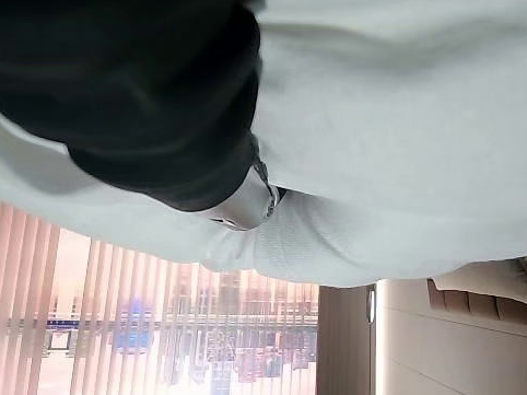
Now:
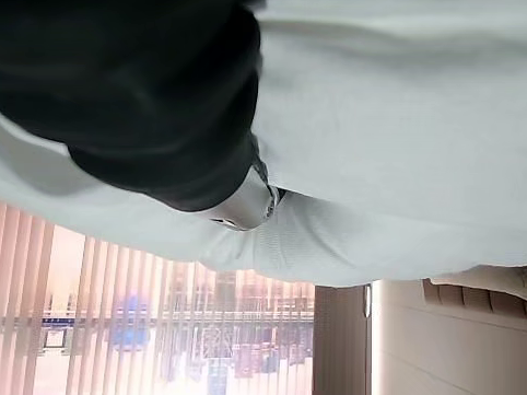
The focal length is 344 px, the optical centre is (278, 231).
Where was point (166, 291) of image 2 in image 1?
[170, 294]
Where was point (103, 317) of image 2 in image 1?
[107, 320]
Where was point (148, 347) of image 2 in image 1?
[151, 350]
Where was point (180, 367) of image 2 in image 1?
[184, 370]
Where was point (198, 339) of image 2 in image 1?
[201, 343]
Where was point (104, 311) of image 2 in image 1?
[108, 313]
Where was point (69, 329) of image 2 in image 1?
[74, 332]
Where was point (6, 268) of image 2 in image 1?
[12, 270]
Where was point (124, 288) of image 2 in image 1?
[128, 291]
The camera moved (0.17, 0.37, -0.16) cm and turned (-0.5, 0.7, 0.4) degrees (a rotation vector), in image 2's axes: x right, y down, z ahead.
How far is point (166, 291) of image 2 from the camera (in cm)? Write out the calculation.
Same point in image 1: (170, 294)
Lens distortion: small
Corrected for the turn = (170, 294) rotated by (0.5, -0.7, -0.4) degrees = (166, 292)
Disparity in y = 292 − 291 = 1 px, too small to triangulate
Estimated depth ≈ 189.1 cm
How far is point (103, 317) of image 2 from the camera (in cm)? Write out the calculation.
Same point in image 1: (107, 320)
Lens distortion: small
Corrected for the turn = (107, 320) rotated by (0.5, -0.7, -0.4) degrees = (103, 319)
Disparity in y = 319 − 317 = 2 px, too small to triangulate
Estimated depth ≈ 178.9 cm
